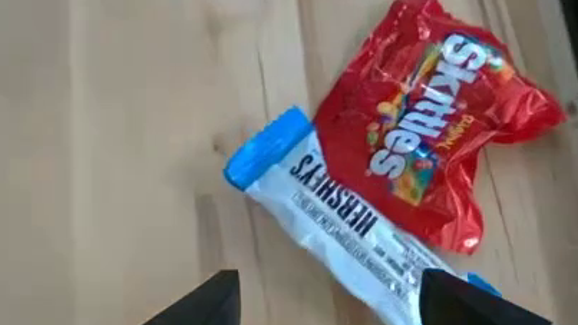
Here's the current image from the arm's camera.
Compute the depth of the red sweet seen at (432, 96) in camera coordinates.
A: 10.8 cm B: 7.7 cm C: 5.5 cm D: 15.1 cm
D
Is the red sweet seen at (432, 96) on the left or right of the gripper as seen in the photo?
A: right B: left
A
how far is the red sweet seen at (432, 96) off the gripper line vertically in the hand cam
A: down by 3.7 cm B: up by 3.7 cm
B
